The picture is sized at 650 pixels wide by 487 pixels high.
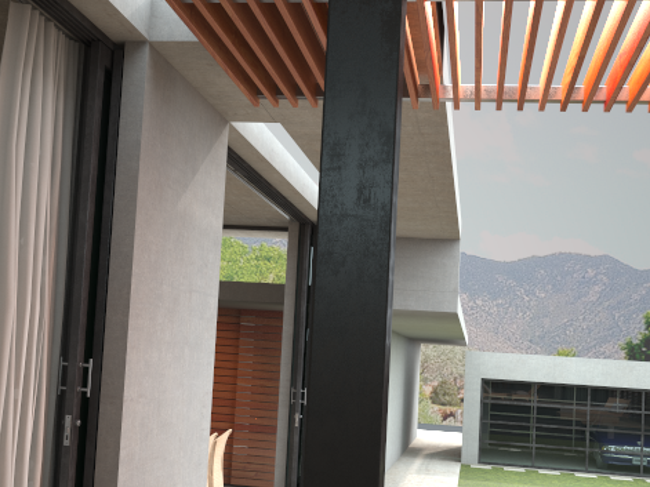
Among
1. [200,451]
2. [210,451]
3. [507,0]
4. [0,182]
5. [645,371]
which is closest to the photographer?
[507,0]

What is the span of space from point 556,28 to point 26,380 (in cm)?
290

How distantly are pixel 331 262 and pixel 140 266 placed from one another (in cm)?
443

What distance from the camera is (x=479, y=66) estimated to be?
583cm

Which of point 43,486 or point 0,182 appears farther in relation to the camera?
point 43,486

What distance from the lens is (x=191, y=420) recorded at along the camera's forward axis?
7.71 meters

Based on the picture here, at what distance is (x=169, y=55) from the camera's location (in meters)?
6.64

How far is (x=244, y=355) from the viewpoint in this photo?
18.9 m

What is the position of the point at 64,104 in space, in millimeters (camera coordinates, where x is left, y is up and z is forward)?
(1348, 723, 6205)

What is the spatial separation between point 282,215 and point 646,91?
25.6ft

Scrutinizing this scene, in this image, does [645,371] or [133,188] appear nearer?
[133,188]

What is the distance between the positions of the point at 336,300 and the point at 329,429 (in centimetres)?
21

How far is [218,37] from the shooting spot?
5809 mm

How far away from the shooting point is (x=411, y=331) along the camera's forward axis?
1038 inches

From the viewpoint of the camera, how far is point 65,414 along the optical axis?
600 centimetres

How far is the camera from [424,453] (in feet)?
109

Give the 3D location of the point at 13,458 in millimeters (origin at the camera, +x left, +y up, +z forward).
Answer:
(1465, -1016, 5631)

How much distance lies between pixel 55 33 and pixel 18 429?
1992 mm

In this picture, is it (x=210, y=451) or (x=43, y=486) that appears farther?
(x=210, y=451)

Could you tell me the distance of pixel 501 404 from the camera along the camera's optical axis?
31.1 m

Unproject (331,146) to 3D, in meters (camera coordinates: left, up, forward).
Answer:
(-0.01, 0.16, 2.06)

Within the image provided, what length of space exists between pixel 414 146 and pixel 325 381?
7.23 metres

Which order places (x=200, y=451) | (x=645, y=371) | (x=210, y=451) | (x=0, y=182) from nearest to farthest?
(x=0, y=182) → (x=200, y=451) → (x=210, y=451) → (x=645, y=371)
